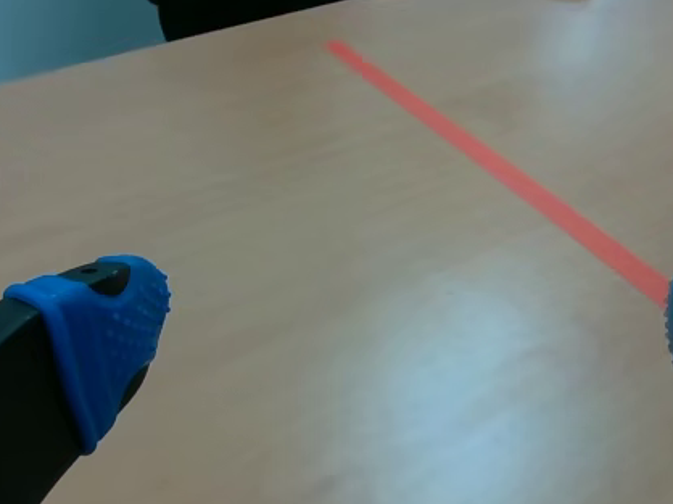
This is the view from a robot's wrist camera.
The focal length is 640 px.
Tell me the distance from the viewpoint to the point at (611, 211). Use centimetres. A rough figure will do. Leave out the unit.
41

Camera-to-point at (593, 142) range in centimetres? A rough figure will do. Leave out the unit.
47

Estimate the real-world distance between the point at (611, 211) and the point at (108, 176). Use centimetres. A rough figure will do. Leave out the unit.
38

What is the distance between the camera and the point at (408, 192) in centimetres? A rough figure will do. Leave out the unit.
45

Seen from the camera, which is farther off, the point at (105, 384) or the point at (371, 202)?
point at (371, 202)

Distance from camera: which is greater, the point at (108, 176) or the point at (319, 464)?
point at (108, 176)

